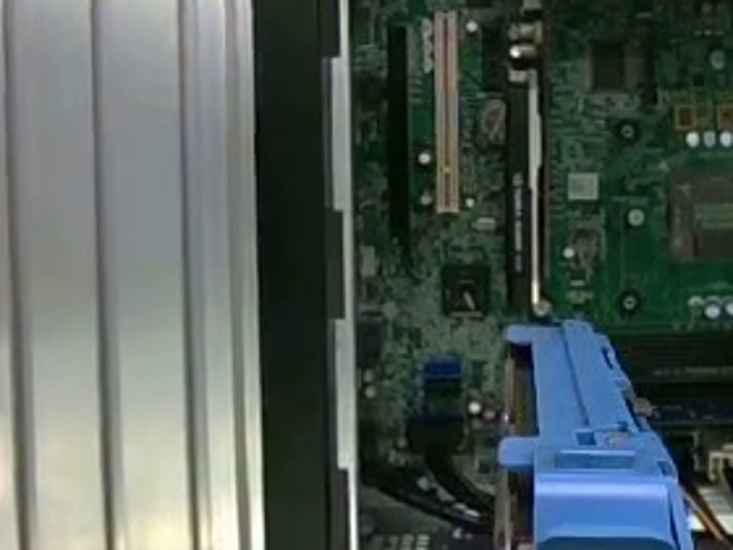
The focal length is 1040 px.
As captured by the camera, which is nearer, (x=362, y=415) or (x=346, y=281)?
(x=346, y=281)

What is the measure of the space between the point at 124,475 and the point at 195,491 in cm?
3.3

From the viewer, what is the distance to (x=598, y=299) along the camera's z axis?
451mm

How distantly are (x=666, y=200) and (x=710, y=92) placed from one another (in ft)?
0.168

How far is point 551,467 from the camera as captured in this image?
150 millimetres

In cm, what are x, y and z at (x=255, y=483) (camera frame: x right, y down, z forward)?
(-4.9, 9.5, 49.8)

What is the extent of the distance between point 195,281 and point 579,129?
0.620 feet

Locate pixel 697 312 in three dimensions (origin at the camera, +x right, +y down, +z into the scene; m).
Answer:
(0.146, 0.017, 0.445)

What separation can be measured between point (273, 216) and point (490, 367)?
0.184 metres

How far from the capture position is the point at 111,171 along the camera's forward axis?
496mm

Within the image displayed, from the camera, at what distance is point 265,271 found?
308mm

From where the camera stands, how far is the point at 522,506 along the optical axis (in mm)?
151

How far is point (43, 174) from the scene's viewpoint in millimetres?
498

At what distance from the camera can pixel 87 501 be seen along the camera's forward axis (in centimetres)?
50.9

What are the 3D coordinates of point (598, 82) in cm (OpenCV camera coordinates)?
(10.1, -8.4, 44.2)

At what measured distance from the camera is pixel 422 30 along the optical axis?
448mm

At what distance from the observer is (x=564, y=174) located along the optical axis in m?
0.448

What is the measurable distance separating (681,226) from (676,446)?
0.095m

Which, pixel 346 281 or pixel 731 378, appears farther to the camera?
pixel 731 378

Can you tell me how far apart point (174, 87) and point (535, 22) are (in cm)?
18.5
